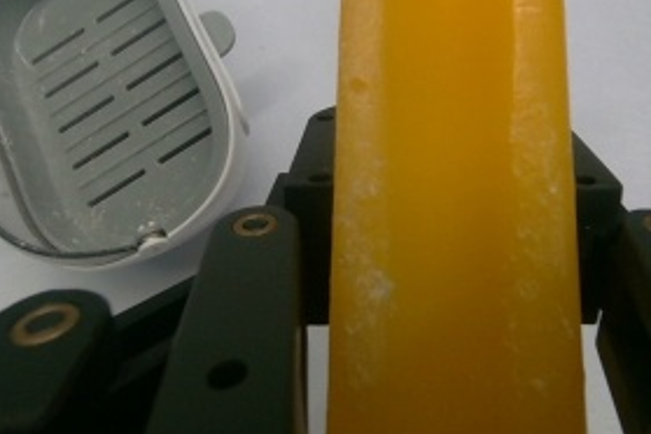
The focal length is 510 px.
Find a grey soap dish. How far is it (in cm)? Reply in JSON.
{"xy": [78, 99], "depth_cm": 19.5}
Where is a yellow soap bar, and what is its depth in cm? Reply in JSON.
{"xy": [456, 316], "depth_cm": 6.8}
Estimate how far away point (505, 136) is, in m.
0.07
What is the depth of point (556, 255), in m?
0.07
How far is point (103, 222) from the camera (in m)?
0.18
